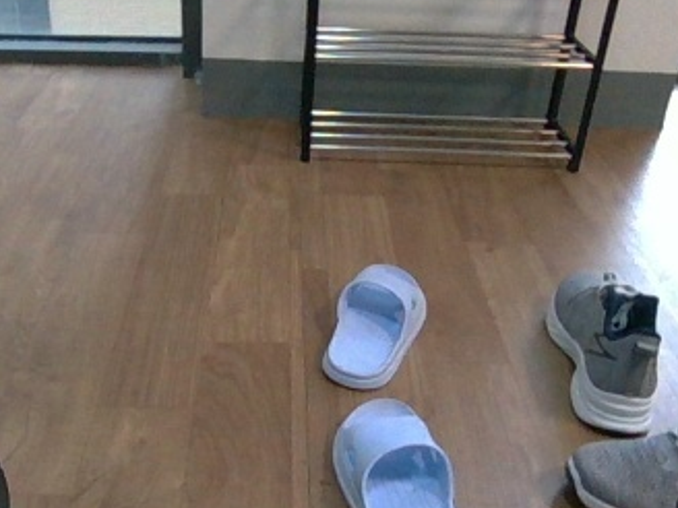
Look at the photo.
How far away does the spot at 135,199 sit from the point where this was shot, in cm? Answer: 129.7
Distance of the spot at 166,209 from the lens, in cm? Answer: 126.5
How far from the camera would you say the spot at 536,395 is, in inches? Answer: 36.3
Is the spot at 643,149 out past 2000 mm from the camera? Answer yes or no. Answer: No.
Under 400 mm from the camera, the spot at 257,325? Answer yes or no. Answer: No.
